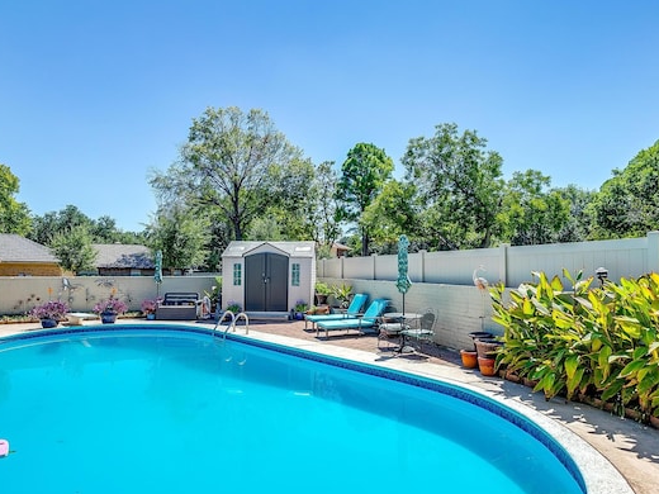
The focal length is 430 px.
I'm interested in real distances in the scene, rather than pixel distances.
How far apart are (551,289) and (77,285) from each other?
14.9 metres

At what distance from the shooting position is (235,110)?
2591 centimetres

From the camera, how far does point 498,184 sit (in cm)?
2044

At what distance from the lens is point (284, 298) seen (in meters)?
15.3

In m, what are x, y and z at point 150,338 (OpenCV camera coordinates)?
(-5.42, 2.77, 12.79)

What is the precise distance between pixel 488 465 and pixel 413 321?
605 centimetres

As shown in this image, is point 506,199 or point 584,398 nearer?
point 584,398

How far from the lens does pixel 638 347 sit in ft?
15.7

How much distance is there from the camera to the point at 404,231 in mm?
21544

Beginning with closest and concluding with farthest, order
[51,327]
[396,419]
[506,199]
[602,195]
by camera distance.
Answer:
[396,419] → [51,327] → [506,199] → [602,195]

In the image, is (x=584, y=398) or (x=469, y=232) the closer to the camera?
(x=584, y=398)

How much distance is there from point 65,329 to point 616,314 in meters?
13.2

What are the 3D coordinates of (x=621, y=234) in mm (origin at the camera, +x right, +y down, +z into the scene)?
(13146, -532, 20360)

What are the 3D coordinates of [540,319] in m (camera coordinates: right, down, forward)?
(2.86, 1.00, 6.06)

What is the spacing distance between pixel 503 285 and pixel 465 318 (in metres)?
1.16

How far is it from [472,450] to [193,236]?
20912 millimetres

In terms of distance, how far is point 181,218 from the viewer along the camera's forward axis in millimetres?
23798

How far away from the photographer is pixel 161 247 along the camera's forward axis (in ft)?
76.7

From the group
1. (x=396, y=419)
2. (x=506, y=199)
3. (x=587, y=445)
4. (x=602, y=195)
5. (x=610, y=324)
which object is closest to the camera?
(x=587, y=445)

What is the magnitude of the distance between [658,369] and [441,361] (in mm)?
4145

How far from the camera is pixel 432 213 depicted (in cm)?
2078

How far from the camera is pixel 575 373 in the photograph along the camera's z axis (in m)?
5.45

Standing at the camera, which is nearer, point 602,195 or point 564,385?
point 564,385
